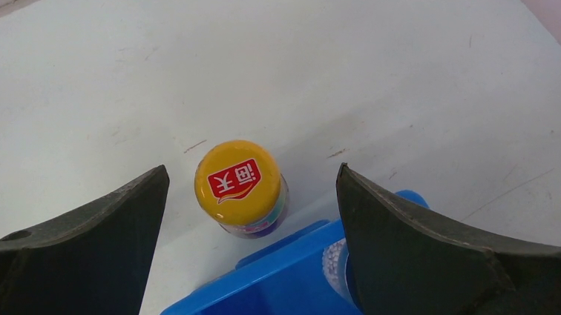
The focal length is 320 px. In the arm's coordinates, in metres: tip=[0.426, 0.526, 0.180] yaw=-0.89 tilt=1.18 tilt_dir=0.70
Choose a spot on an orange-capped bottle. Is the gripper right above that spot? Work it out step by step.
Orange-capped bottle: pixel (239, 181)
Spot straight below the gripper: (250, 174)
Error right in the picture ≈ -0.002 m
Error up in the picture ≈ -0.007 m
Picture right, in the arm's axes = (cos(yaw), sin(yaw)) = (cos(-0.89), sin(-0.89)) = (0.629, -0.777)
Picture up, in the arm's axes = (-sin(yaw), cos(yaw)) = (0.777, 0.629)
Move = error right × picture right + error up × picture up = -0.002 × (0.629, -0.777) + (-0.007) × (0.777, 0.629) = (-0.007, -0.003) m
Goal = tip + move = (0.426, 0.526) + (-0.007, -0.003) = (0.419, 0.523) m
Length of the move = √((-0.007)² + (-0.003)²) = 0.008 m
Lined up (within 0.02 m)? 0.008 < 0.02, so yes
